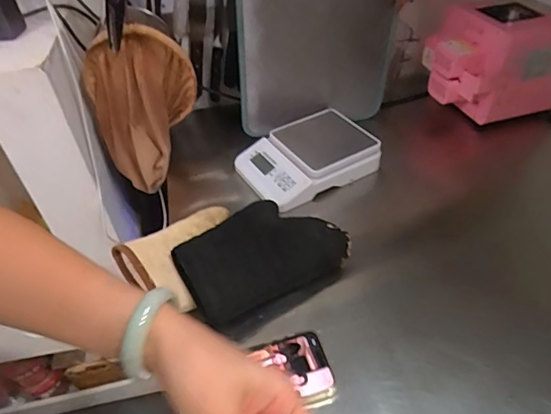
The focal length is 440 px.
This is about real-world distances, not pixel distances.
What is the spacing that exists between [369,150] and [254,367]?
52.3 centimetres

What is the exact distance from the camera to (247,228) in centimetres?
60.4

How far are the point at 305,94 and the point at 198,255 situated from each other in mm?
430

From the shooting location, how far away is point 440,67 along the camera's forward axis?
0.802 metres

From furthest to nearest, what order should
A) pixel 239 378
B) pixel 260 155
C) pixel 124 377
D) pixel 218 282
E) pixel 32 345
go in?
1. pixel 124 377
2. pixel 32 345
3. pixel 260 155
4. pixel 218 282
5. pixel 239 378

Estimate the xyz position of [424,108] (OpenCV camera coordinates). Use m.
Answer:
(0.311, -0.207, 0.901)

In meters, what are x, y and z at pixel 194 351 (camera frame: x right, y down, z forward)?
(-0.052, 0.092, 0.280)

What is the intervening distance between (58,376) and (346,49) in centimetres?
112.7

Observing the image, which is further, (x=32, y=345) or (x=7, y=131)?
(x=32, y=345)

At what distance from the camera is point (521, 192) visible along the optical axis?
2.869 ft

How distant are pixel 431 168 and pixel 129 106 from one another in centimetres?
62.7

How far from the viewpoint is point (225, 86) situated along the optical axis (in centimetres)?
95.3

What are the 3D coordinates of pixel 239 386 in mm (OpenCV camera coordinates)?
(-22, 111, 270)

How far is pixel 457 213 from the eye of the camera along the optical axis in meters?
0.992

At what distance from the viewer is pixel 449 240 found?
1028mm

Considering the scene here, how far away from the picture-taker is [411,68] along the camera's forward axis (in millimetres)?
992

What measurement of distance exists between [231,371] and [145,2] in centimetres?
75.7

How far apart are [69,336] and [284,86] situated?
0.654 metres

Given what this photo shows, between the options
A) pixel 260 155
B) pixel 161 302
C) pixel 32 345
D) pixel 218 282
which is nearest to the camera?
pixel 161 302

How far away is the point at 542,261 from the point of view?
3.000ft

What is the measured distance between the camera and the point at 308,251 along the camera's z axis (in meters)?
0.595

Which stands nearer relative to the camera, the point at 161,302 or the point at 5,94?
the point at 161,302

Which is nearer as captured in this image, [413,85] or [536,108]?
[536,108]
